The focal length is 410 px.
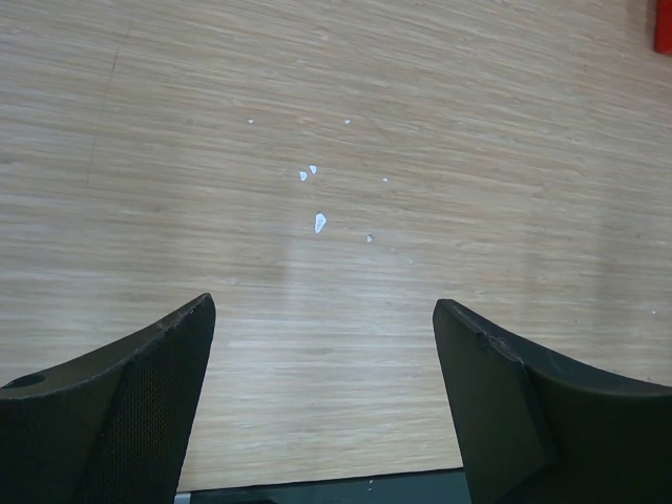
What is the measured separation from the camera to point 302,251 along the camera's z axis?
345mm

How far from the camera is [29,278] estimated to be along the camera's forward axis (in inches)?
11.31

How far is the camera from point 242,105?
1.072ft

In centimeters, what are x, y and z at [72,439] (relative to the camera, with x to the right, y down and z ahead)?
(-4.3, 3.0, 6.7)

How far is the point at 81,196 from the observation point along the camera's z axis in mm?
295

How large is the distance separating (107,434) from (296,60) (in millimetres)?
325

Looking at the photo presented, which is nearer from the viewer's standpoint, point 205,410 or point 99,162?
point 99,162

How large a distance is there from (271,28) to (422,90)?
0.464ft

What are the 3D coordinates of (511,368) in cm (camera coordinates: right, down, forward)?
(3.8, 2.4, 8.8)

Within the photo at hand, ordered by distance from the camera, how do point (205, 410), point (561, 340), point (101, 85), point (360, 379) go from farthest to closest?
point (561, 340), point (360, 379), point (205, 410), point (101, 85)

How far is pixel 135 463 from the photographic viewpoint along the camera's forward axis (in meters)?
0.088

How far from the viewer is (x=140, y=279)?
309 millimetres

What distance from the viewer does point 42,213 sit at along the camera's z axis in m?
0.289

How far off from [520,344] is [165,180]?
28.7cm

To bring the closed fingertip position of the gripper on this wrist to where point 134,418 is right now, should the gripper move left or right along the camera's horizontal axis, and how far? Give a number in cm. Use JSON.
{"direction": "left", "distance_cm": 4.0}

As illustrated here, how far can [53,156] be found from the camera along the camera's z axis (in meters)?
0.289

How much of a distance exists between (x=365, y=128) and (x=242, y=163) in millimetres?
111

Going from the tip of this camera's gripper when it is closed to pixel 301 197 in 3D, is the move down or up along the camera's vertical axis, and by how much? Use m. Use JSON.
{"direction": "up", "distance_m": 0.065}

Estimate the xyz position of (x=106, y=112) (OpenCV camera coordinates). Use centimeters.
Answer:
(-16.8, -10.3, 29.8)

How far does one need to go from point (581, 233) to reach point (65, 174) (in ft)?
1.558

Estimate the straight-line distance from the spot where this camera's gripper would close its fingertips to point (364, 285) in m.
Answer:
0.215

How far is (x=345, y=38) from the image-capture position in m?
0.350

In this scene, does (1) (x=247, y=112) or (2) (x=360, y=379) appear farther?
(2) (x=360, y=379)

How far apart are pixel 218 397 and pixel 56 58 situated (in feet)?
0.909

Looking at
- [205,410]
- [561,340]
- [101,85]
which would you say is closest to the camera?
[101,85]

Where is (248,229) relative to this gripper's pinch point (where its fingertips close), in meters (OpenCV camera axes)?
(-0.068, -0.038, 0.182)

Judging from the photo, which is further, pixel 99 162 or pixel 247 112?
pixel 247 112
